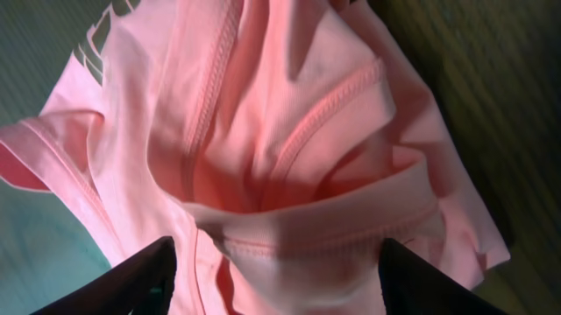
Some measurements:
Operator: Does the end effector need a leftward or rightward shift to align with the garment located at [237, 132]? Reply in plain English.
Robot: To center on the garment located at [237, 132], the arm must translate left.
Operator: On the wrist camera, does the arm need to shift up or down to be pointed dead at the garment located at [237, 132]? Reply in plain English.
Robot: To face the garment located at [237, 132] head-on, the arm should shift in its camera frame up.
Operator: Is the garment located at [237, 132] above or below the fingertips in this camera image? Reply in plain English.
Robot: In the camera image, the garment located at [237, 132] is above the fingertips.
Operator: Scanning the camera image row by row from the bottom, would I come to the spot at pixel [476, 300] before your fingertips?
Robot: Yes.
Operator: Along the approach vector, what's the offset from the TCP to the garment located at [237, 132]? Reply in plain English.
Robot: To be level with the garment located at [237, 132], the gripper must still advance 55 mm.
